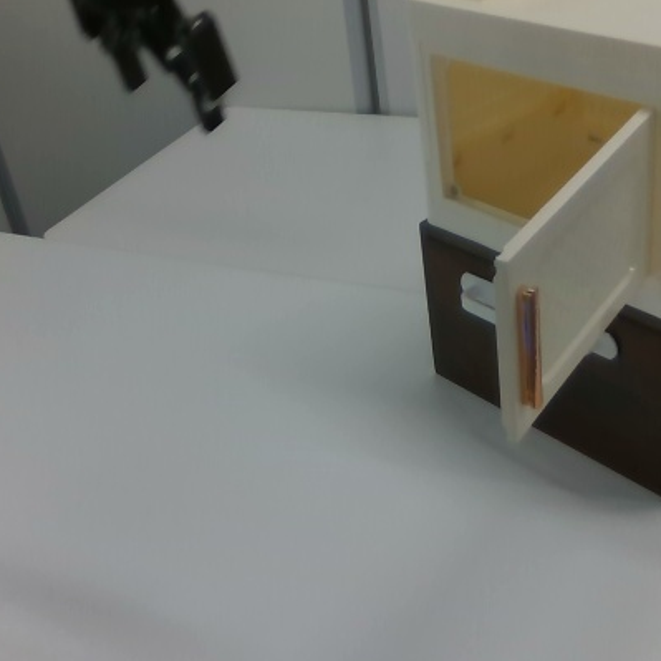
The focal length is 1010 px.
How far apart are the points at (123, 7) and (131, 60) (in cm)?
12.2
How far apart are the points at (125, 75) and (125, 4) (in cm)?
12.8
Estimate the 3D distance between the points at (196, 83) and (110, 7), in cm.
8.4
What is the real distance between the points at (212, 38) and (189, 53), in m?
0.020
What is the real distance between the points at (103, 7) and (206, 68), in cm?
8.1
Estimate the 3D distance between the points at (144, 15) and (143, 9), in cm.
1.8
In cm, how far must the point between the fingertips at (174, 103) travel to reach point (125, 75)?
4.8
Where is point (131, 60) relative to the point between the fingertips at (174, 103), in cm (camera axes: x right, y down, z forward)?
-3.5, -3.6, 0.1
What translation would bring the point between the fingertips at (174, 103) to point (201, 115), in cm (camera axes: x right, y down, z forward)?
2.8, 1.9, -4.2
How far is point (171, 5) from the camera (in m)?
0.721
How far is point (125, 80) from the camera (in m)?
0.828
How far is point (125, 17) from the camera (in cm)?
74.8
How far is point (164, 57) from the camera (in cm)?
74.4
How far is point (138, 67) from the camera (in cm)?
83.2
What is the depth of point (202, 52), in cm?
72.1
